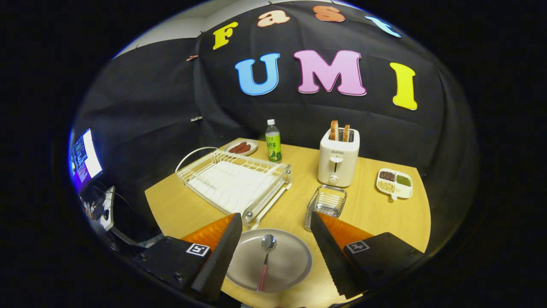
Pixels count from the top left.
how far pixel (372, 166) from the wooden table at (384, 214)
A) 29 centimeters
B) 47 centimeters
A)
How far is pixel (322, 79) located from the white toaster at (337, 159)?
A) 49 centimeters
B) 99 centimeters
A)
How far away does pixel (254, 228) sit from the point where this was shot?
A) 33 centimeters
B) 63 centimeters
A)
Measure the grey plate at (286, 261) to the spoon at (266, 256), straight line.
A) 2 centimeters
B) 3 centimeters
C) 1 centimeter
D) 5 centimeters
D)
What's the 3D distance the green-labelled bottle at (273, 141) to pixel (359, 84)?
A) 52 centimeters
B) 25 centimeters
A)
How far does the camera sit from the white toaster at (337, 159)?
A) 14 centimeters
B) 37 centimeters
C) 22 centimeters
B)
